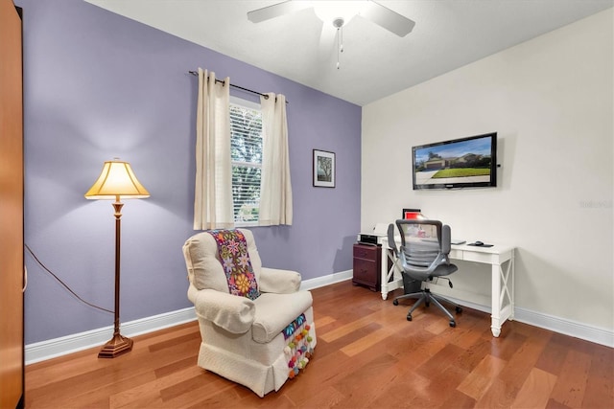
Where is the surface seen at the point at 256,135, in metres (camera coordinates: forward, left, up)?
(3.07, 0.58, 0.80)

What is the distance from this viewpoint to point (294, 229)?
11.1ft

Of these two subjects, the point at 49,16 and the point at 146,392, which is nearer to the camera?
the point at 146,392

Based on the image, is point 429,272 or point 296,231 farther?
point 296,231

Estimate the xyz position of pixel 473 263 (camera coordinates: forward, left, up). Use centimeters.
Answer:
(290, -182, -65)

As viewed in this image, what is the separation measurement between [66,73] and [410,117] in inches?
138

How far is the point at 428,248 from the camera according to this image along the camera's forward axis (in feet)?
8.60

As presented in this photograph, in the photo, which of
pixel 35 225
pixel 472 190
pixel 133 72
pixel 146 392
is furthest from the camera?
pixel 472 190

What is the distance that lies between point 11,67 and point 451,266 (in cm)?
342

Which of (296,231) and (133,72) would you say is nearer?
(133,72)

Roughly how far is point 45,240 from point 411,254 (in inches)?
122

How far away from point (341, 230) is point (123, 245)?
2662 millimetres

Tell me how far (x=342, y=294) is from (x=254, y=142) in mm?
2141

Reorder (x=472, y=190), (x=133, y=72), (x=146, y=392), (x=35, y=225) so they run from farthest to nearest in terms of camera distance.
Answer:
(x=472, y=190) → (x=133, y=72) → (x=35, y=225) → (x=146, y=392)

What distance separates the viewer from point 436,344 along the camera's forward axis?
7.04 feet

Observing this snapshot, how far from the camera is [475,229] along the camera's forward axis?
2912 millimetres

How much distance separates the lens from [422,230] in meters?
2.62

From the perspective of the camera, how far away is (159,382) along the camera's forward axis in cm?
168

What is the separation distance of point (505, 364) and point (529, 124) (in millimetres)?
2122

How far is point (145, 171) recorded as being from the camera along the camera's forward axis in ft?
7.67

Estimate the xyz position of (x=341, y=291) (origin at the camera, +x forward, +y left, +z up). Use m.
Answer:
(3.44, -0.44, -1.13)

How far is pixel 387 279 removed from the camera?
321cm

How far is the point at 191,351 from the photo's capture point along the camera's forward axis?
2.06 meters
